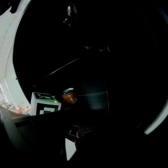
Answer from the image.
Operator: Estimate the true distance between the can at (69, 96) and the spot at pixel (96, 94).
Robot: 21.5 cm
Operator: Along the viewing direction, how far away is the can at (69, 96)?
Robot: 17.7 cm
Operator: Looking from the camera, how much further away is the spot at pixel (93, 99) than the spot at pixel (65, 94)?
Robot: 17.7 cm
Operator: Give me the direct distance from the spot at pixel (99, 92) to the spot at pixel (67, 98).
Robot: 22.1 cm
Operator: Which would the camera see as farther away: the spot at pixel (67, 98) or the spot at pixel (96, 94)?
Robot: the spot at pixel (96, 94)
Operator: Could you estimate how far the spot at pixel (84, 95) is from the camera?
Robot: 36.7 cm
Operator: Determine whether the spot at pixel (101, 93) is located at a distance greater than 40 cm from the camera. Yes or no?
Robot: no
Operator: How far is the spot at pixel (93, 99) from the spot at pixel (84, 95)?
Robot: 7.6 cm
